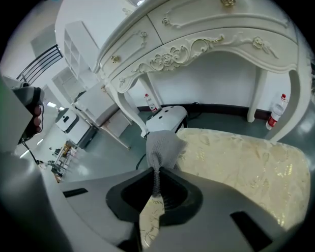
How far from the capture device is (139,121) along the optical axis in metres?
0.66

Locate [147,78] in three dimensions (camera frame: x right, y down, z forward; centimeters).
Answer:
(-9.2, -45.7, 66.2)

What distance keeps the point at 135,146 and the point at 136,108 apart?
697 millimetres

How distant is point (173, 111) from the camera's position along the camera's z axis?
0.52 metres

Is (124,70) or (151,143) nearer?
(151,143)

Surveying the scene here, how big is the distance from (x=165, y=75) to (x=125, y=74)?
1.513ft

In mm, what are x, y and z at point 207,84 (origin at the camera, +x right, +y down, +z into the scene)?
(397, -331, 499)

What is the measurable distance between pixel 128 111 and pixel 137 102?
631 millimetres

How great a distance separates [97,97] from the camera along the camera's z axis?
724mm

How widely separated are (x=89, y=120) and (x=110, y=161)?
147.1 centimetres

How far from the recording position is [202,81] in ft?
1.67

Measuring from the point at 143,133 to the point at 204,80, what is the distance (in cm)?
70.9

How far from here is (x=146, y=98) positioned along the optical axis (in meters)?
0.86

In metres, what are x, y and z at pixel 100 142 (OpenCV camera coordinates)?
(-1.061, 0.310, 1.220)

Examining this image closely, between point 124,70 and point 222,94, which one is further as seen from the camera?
point 222,94

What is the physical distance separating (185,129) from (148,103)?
2.620 feet

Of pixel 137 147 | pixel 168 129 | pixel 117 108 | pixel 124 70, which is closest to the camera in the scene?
pixel 124 70

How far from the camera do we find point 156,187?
93 mm

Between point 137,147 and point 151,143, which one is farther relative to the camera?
point 137,147

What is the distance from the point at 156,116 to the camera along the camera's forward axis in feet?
1.82

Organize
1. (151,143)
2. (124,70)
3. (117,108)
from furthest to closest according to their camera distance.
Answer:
1. (117,108)
2. (124,70)
3. (151,143)

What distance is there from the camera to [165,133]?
4.74 inches

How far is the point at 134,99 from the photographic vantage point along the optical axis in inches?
44.77
